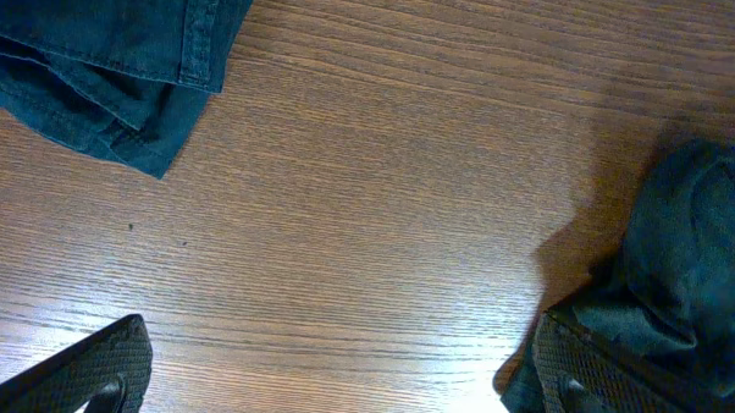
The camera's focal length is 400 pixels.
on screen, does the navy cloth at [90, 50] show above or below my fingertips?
Above.
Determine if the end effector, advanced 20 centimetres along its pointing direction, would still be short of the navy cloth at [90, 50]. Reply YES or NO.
NO.
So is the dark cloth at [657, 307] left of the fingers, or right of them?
Right.
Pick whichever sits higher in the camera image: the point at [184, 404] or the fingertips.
The fingertips.
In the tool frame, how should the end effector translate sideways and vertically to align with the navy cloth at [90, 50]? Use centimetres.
Left: 10.3 centimetres, up: 5.4 centimetres.
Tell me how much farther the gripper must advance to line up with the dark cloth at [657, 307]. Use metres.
Approximately 0.094 metres.
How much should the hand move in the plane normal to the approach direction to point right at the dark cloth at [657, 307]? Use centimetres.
Right: 17.0 centimetres, down: 7.6 centimetres.
